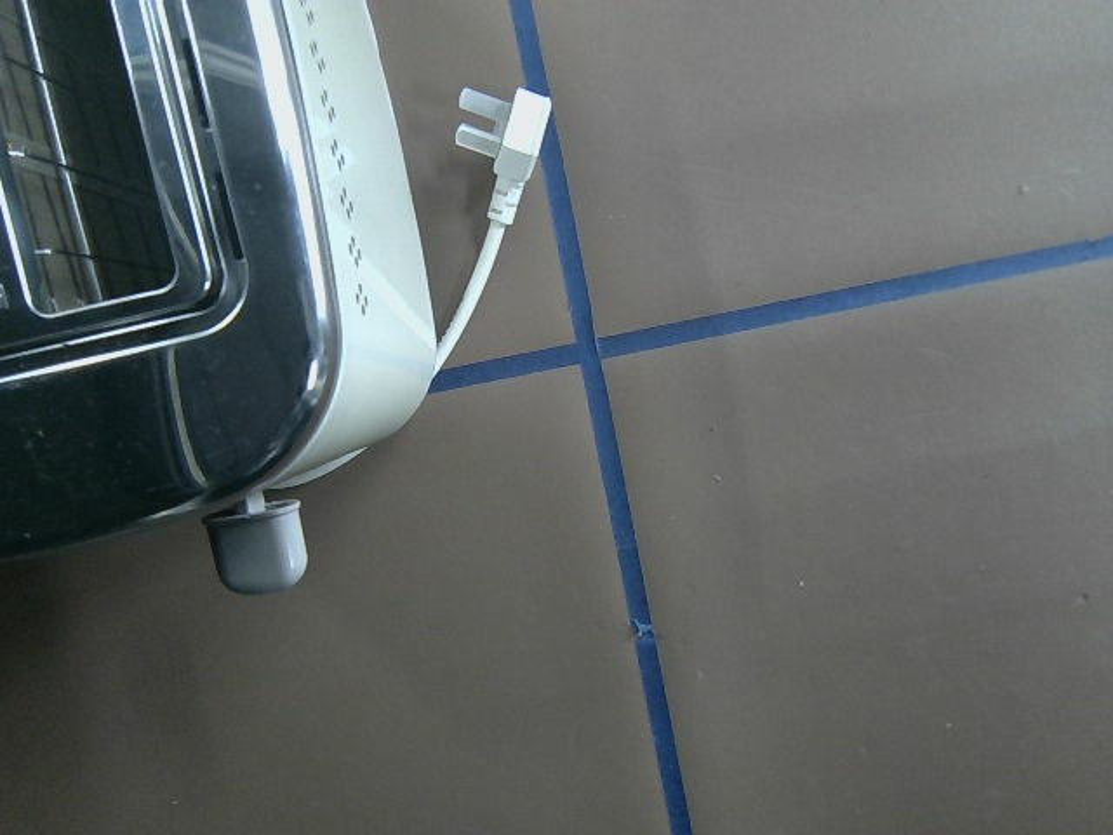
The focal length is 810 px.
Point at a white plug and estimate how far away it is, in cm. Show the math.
Pixel: (519, 120)
Endpoints: (456, 141), (535, 162)
Span in pixels = √((535 - 456)² + (162 - 141)²) = 82 px
Physical span ≈ 3.5 cm
Distance from the camera = focal length × physical span / span in pixels = 810 × 3.5 / 82 = 34.6 cm
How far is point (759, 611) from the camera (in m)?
0.377
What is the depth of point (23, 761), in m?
0.383
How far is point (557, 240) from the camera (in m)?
0.366
